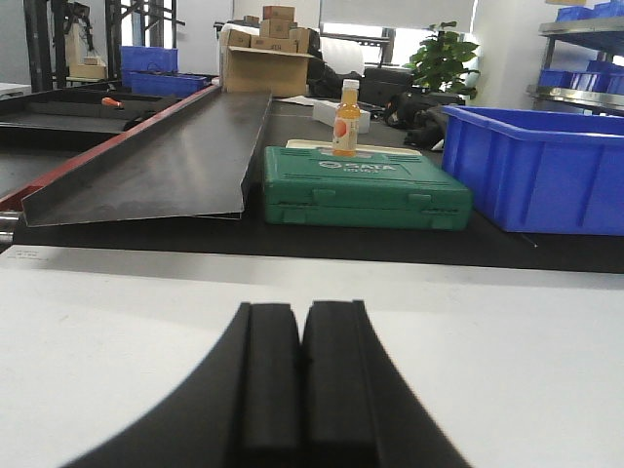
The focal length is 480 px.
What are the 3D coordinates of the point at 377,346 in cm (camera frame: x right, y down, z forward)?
(1.6, 2.8, 10.0)

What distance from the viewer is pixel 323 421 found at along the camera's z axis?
7.8 centimetres

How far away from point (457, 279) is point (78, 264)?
1.787 feet

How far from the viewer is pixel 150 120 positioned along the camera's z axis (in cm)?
142.8

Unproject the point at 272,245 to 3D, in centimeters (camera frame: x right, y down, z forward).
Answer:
(-4.6, 5.2, 75.3)

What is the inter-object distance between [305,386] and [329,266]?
0.65m

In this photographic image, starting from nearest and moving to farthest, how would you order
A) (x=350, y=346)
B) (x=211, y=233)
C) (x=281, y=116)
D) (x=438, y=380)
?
(x=350, y=346)
(x=438, y=380)
(x=211, y=233)
(x=281, y=116)

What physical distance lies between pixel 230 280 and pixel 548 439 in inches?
16.04

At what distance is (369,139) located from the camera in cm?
161.7

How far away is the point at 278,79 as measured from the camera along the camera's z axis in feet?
8.88

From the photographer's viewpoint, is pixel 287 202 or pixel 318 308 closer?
pixel 318 308

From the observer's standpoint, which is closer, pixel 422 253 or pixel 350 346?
pixel 350 346

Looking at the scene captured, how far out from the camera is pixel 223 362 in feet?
0.31

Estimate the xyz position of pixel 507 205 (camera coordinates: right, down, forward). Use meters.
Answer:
(0.340, -0.011, 0.802)

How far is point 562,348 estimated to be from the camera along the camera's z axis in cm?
56.4

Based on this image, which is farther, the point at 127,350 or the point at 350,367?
the point at 127,350

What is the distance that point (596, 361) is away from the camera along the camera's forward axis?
21.43 inches

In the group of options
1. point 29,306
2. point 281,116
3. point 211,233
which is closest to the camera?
point 29,306

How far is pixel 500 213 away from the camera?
0.82m

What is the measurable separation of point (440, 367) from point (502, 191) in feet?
1.32

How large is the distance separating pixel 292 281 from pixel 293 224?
0.422 feet

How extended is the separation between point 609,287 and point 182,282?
62.9cm

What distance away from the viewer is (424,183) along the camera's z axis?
799 millimetres
